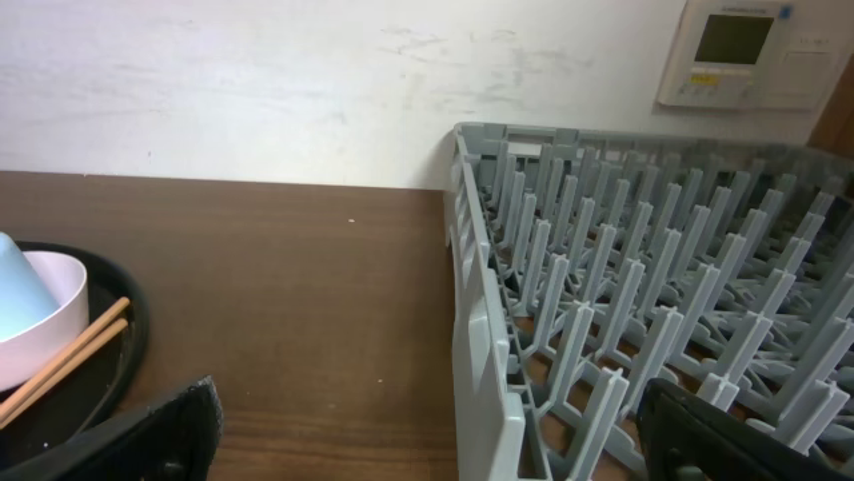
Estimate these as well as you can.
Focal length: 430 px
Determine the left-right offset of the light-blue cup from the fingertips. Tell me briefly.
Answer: Just about 270mm to the left.
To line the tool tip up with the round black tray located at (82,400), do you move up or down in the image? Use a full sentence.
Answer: It has to go down to point at the round black tray.
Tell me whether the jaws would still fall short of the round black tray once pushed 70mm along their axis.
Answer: yes
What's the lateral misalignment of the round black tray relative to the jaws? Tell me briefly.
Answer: That's 226mm to the left.
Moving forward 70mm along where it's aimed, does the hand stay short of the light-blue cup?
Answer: yes
